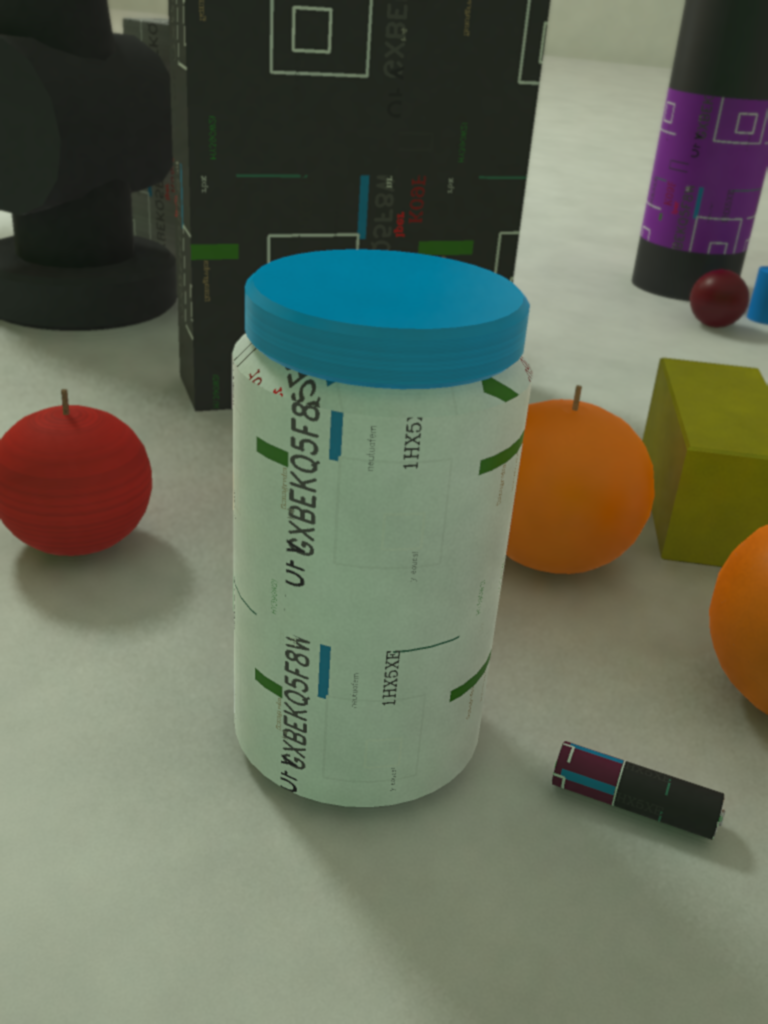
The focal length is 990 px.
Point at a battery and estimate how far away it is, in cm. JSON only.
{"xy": [639, 790], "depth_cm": 29.9}
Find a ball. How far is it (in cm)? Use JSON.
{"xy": [719, 298], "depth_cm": 72.8}
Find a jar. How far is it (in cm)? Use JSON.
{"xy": [371, 516], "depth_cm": 24.6}
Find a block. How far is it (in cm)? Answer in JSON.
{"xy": [707, 458], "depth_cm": 41.7}
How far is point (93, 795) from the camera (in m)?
0.298
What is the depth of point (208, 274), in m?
0.516
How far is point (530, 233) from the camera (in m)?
0.990
